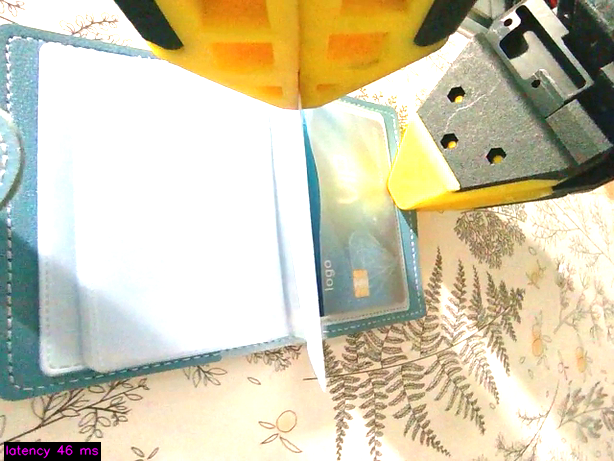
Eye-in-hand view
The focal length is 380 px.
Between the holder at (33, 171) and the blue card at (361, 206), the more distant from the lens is the blue card.
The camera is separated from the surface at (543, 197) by 16.4 cm.
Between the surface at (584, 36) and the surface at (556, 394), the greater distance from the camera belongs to the surface at (556, 394).
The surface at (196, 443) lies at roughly 12.3 cm from the camera.
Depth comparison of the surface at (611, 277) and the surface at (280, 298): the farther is the surface at (611, 277).
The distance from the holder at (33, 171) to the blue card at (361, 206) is 11.4 cm.
